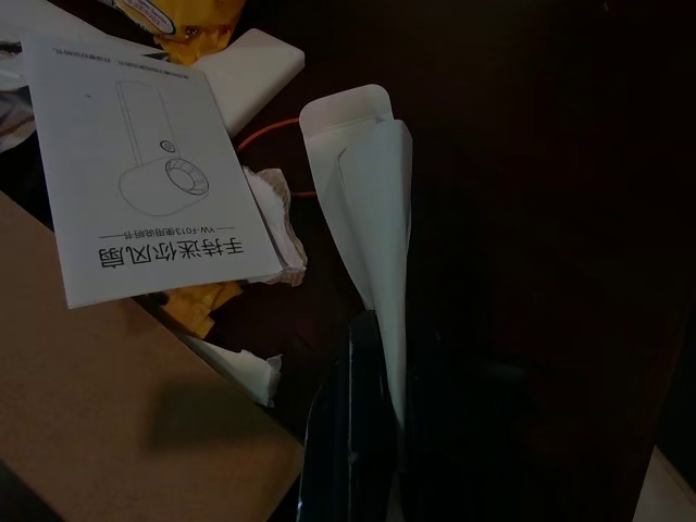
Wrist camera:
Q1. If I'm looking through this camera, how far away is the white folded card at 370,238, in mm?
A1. Approximately 97 millimeters.

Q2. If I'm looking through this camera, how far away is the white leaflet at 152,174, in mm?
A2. Approximately 124 millimeters.

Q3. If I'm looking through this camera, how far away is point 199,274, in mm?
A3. Approximately 112 millimeters.

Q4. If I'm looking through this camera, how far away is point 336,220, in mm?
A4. Approximately 124 millimeters.

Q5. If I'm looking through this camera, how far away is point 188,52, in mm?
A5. Approximately 174 millimeters.

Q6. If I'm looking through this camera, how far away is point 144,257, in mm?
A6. Approximately 108 millimeters.

